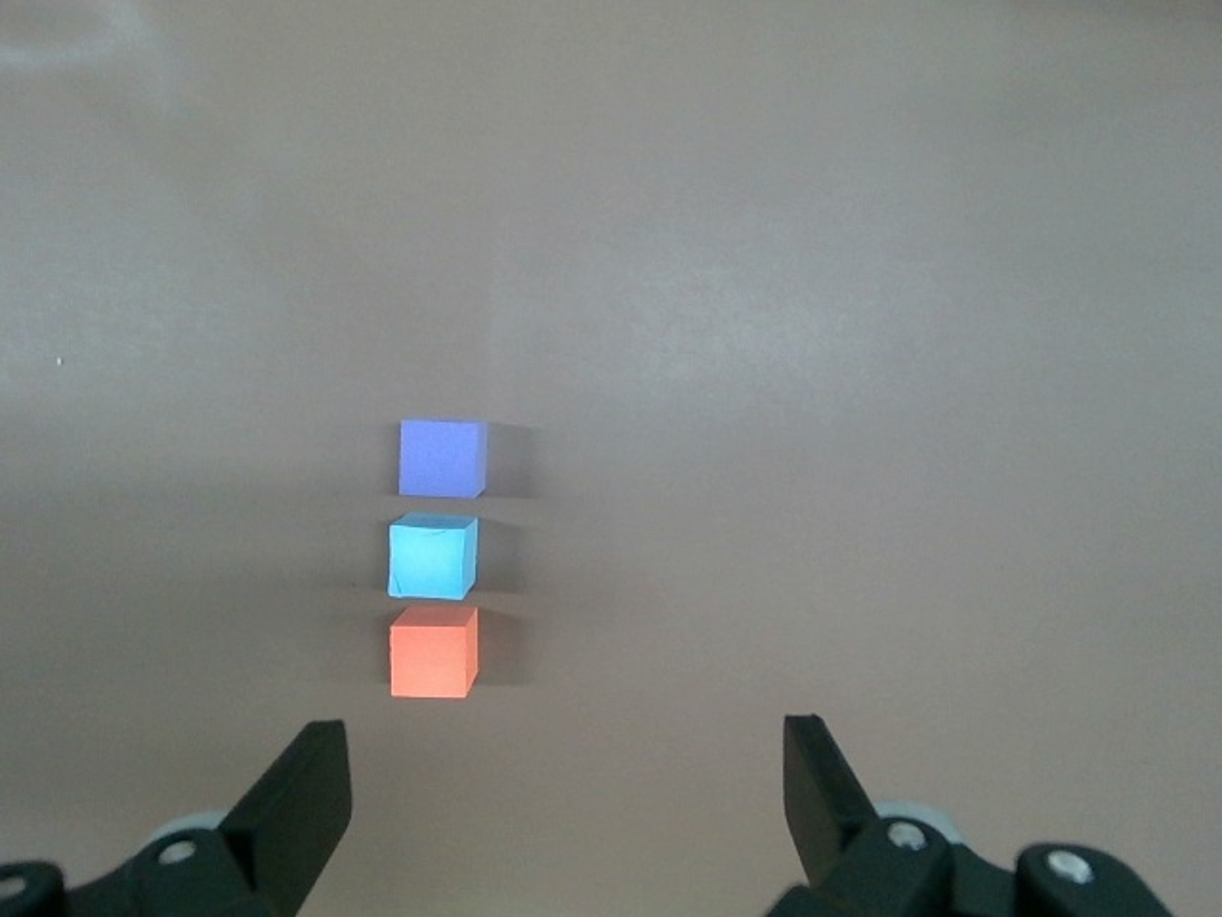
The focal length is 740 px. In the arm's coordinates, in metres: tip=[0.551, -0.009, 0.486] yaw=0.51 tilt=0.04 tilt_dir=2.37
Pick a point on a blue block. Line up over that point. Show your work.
Blue block: at (430, 545)
Going straight down, the gripper lands at: (604, 484)
Gap right in the picture ≈ -0.138 m
Gap up in the picture ≈ -0.041 m
Picture right, in the arm's axes = (cos(yaw), sin(yaw)) = (cos(0.51), sin(0.51)) = (0.873, 0.488)
Picture up, in the arm's axes = (-sin(yaw), cos(yaw)) = (-0.488, 0.873)
Move = gap right × picture right + gap up × picture up = -0.138 × (0.873, 0.488) + (-0.041) × (-0.488, 0.873) = (-0.100, -0.103) m
New position = tip + move = (0.551, -0.009) + (-0.100, -0.103) = (0.451, -0.112) m
Length of the move = √((-0.100)² + (-0.103)²) = 0.144 m
Already lined up (within 0.02 m)? 0.144 ≥ 0.02, so no
